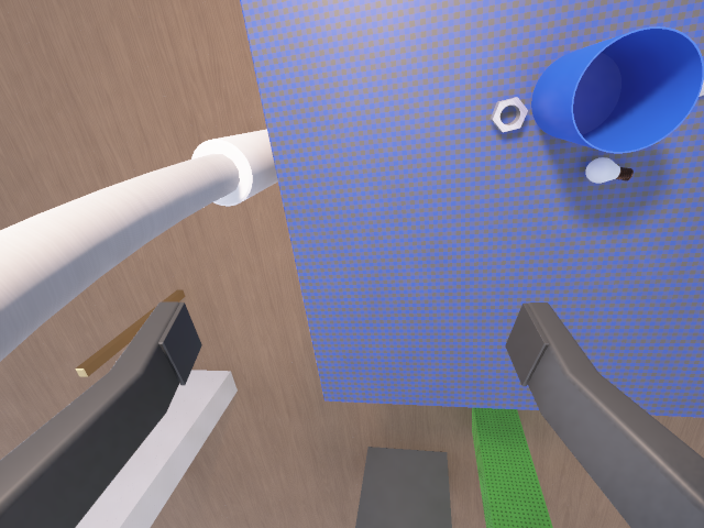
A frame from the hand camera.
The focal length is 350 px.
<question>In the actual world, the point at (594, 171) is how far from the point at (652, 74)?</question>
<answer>10 centimetres</answer>
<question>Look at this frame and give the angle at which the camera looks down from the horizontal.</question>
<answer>63 deg</answer>
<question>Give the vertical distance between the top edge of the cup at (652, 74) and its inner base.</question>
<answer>12 centimetres</answer>
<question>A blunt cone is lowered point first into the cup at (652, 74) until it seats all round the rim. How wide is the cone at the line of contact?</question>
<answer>9 centimetres</answer>
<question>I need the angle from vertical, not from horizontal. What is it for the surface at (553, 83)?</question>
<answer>0 deg</answer>
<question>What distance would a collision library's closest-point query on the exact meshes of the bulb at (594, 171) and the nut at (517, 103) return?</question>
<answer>9 centimetres</answer>
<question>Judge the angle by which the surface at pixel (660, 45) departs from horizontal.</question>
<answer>90 deg</answer>
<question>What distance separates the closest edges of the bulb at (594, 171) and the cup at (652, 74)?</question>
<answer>3 centimetres</answer>
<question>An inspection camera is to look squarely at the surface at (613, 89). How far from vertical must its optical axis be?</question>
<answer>0 deg</answer>
